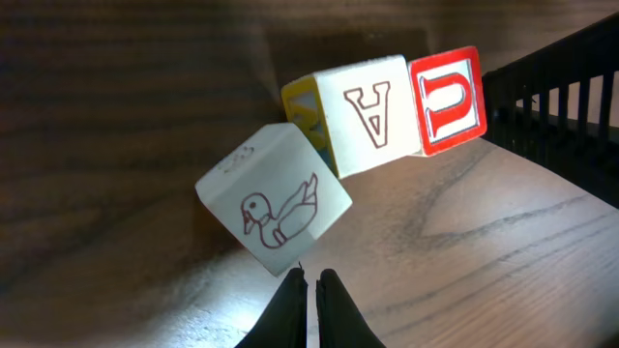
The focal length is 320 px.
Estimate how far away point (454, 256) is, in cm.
15.3
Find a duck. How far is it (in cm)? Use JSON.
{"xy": [280, 226], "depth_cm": 8.0}
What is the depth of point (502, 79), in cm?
10.2
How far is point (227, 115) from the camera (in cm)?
10.2
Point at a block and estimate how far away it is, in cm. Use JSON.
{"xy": [272, 192], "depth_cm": 7.8}
